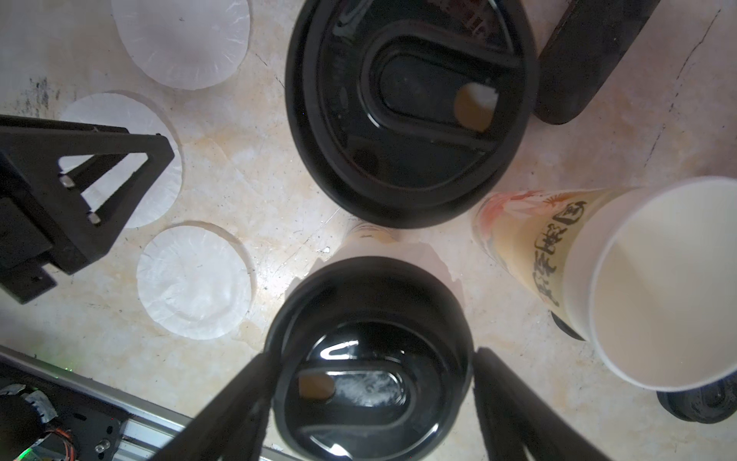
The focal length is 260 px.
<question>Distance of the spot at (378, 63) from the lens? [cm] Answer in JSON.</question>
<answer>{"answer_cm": 8.1}</answer>
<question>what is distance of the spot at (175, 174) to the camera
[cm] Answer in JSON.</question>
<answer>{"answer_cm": 26.0}</answer>
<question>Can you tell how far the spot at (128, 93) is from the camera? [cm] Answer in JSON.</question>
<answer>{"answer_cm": 24.9}</answer>
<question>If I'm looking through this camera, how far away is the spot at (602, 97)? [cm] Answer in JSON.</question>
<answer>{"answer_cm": 25.9}</answer>
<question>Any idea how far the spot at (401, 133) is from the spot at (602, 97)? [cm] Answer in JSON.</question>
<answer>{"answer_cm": 29.8}</answer>
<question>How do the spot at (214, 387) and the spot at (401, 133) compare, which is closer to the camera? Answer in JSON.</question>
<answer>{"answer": "spot at (401, 133)"}</answer>
